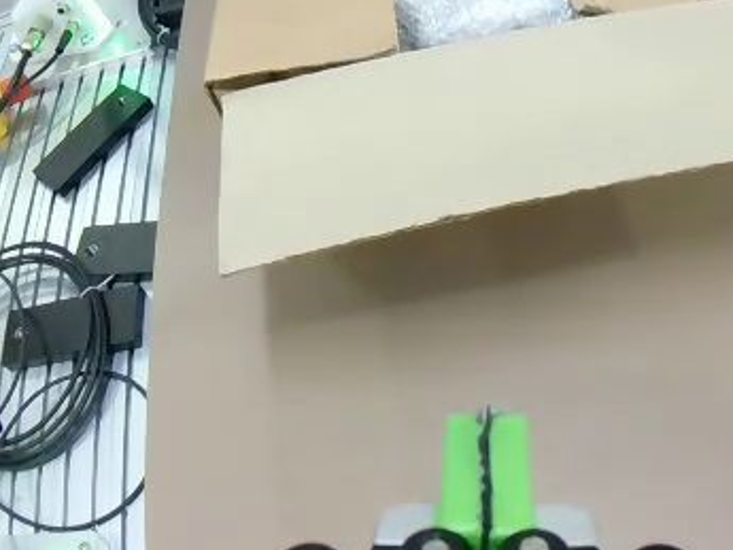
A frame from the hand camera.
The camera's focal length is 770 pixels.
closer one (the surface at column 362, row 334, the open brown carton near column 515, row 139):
the open brown carton near column 515, row 139
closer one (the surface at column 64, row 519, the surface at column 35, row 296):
the surface at column 64, row 519
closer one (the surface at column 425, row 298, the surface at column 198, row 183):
the surface at column 425, row 298
